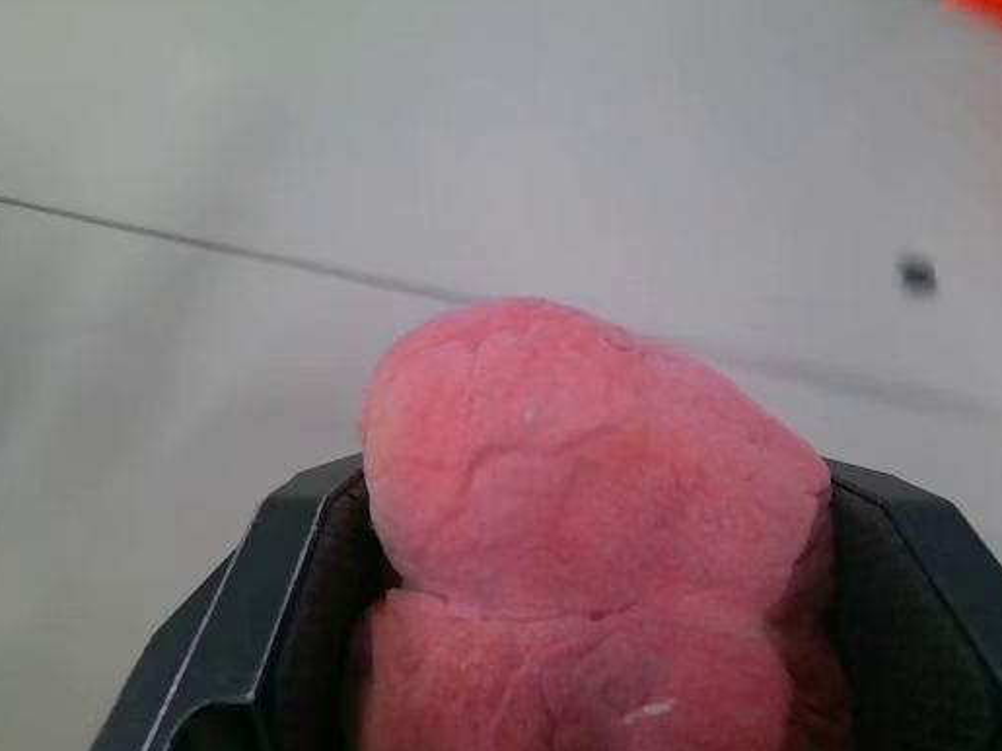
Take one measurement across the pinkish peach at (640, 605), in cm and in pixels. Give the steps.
True size ≈ 4.5 cm
Endpoints: (374, 605), (822, 605)
Size in the image = 822 - 374 = 448 px
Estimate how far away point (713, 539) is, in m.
0.072
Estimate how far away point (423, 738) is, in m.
0.064
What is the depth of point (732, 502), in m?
0.074
